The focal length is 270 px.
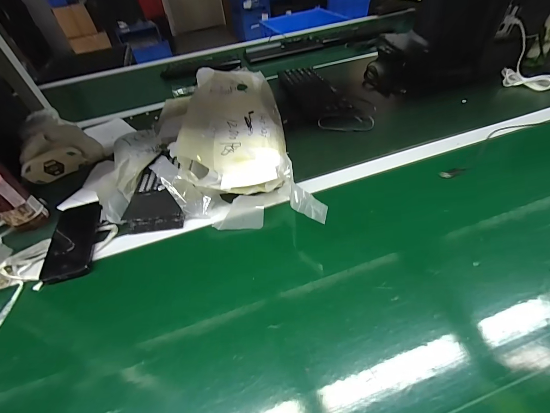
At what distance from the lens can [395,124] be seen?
26.07 inches

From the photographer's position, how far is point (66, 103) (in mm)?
847

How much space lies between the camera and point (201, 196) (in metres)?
0.49

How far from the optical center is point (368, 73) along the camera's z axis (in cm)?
84.5

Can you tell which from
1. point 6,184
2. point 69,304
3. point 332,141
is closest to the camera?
point 6,184

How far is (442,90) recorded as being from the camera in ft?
2.48

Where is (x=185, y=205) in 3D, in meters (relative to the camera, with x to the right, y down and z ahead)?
(-0.159, -0.001, 0.480)

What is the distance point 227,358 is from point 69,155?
933mm

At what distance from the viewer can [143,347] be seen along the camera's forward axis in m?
0.94

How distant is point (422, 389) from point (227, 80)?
0.71 m

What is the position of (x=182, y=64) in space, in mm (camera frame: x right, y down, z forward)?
(-373, -573, 1111)

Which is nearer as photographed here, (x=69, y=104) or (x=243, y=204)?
(x=243, y=204)

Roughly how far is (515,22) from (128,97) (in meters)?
1.22

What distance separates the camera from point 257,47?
1.18m

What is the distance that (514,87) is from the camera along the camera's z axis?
0.76 meters

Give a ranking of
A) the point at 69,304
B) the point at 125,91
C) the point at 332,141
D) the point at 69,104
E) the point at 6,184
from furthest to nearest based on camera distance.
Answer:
the point at 125,91, the point at 69,104, the point at 69,304, the point at 332,141, the point at 6,184

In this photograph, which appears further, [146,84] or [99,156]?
[146,84]

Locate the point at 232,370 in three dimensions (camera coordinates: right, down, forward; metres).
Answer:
(-0.170, 0.665, 1.074)

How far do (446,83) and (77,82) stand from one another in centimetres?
110.6

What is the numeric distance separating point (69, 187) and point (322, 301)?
636 millimetres

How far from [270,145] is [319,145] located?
0.468 ft

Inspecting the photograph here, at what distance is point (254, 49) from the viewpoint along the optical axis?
1.17 m

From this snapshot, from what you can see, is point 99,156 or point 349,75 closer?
point 99,156
